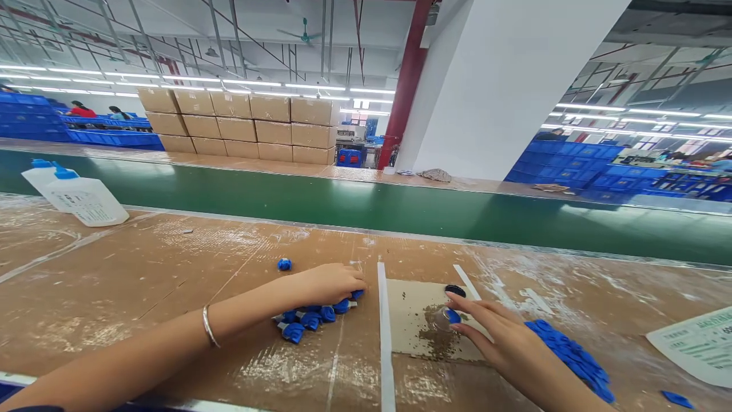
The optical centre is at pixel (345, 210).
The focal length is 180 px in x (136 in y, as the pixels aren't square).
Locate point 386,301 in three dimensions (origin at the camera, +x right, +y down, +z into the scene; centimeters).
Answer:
(7.3, 21.5, 32.4)

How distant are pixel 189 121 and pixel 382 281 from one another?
217.8 centimetres

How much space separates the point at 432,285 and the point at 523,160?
2.156 m

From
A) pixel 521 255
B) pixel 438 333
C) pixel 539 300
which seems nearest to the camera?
pixel 438 333

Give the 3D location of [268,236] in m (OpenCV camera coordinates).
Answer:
(-0.203, 0.093, 0.484)

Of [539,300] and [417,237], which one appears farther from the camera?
[417,237]

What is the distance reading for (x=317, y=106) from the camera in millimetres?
1317

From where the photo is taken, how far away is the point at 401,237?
528 mm

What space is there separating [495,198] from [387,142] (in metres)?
1.210

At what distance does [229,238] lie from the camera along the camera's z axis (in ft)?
1.536

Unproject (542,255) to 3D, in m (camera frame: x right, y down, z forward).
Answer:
(0.542, 0.166, 0.499)

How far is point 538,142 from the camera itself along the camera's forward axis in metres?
1.671

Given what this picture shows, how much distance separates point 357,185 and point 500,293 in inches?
65.46

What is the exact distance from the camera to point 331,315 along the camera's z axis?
11.15 inches

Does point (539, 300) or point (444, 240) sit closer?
point (539, 300)

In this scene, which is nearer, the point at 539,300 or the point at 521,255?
the point at 539,300

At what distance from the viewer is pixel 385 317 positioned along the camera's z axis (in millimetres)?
294

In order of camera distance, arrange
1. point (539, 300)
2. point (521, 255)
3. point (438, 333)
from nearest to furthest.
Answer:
point (438, 333) → point (539, 300) → point (521, 255)

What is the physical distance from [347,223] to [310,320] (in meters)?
1.669

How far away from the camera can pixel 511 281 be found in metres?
0.395

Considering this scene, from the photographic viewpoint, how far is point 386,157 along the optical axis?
1.989m

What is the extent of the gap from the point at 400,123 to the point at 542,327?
2.017m

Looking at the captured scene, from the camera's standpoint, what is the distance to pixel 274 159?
63.92 inches
